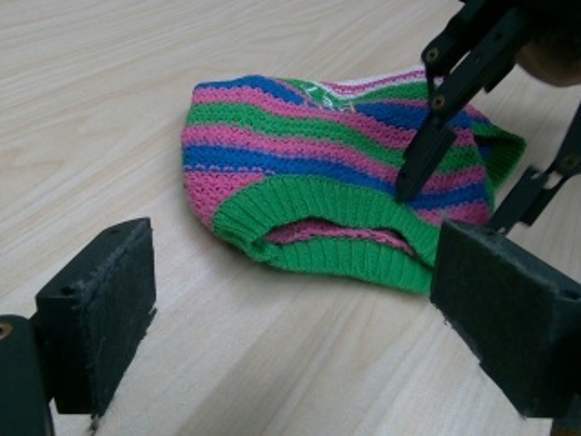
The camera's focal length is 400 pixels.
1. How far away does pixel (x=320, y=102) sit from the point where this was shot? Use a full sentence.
From the viewpoint of this photo, pixel (x=320, y=102) is 23.3cm away.
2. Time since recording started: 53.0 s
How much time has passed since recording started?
53.0 seconds
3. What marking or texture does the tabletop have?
It has a pale wood-grain pattern with faint streaks.
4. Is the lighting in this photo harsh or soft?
The lighting is soft and fairly dim, with no harsh shadows.
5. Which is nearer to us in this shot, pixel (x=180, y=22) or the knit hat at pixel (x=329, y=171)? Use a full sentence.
In the comparison between pixel (x=180, y=22) and the knit hat at pixel (x=329, y=171), the closer to the camera is the knit hat at pixel (x=329, y=171).
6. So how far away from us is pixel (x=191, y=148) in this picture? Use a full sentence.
The camera sees pixel (x=191, y=148) at a depth of 18.8cm.
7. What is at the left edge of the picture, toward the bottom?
It is a dark gripper finger with a worn, blocky pad.
